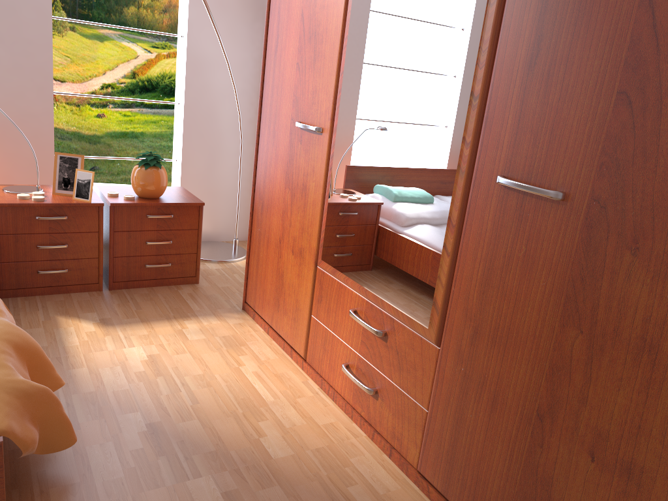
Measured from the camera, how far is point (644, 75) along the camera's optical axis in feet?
3.39

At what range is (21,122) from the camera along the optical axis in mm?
2957

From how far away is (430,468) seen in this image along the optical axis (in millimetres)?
1594

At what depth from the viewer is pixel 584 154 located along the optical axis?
1.15 m

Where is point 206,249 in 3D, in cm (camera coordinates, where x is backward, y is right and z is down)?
(-347, -77, -1)

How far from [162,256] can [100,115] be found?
8.78 ft

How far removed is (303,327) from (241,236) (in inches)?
67.0

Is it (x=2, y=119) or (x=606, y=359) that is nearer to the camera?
(x=606, y=359)

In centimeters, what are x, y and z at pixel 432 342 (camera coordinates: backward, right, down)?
(-157, 27, 25)

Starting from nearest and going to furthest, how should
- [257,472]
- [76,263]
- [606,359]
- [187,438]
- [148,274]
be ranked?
[606,359] < [257,472] < [187,438] < [76,263] < [148,274]

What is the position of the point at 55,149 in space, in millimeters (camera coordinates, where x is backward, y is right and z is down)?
(-4896, -2355, -858)

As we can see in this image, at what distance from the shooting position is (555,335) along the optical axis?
122cm

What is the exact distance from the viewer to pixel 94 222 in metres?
2.61

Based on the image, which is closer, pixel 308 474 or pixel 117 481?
pixel 117 481

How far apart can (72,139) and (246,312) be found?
3.13 metres

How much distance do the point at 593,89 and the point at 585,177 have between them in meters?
0.17

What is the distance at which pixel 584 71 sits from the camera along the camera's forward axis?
114 centimetres

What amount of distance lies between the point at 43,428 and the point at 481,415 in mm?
1091

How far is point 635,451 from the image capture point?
1.08m

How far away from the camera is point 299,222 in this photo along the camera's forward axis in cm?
219

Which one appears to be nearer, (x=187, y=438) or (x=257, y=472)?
(x=257, y=472)

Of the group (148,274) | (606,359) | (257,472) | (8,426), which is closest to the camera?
(606,359)

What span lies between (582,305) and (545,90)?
1.49 ft
